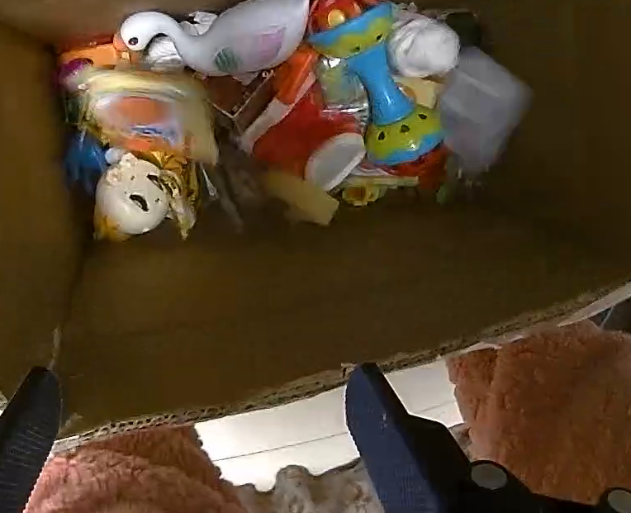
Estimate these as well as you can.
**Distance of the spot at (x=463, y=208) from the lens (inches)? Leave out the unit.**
17

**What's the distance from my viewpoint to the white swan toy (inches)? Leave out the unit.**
12

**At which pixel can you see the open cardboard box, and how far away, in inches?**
(x=600, y=61), 12 inches

